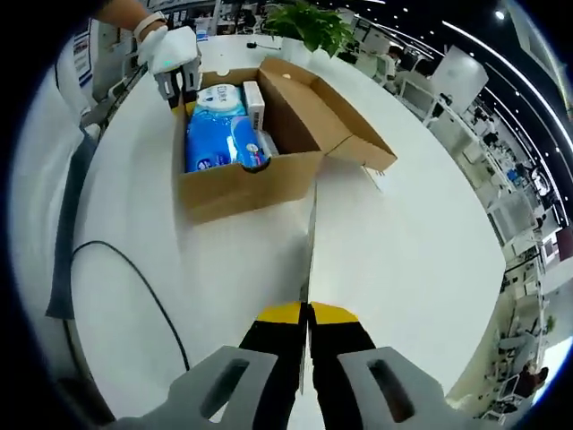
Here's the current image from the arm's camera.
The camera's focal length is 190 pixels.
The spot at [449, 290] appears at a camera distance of 26.1 cm.
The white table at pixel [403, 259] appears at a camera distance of 26.7 cm.
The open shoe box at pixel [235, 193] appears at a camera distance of 19.5 cm.
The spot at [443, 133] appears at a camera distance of 203.5 cm.
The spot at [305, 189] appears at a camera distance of 25.2 cm.
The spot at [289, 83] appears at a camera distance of 32.8 cm.
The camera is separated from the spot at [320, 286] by 21.7 cm.
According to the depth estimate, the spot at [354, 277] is 23.3 cm from the camera.
